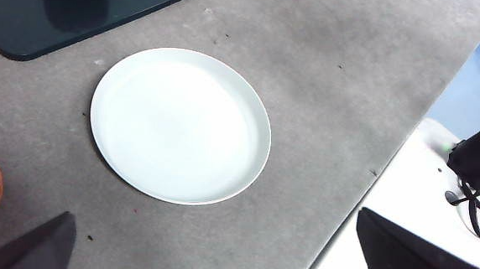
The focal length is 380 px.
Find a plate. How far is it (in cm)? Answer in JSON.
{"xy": [182, 130], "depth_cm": 40.0}
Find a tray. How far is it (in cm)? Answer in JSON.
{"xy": [31, 17], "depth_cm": 41.4}
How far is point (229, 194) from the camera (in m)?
0.369
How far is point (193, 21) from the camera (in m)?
0.496
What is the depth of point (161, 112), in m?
0.403
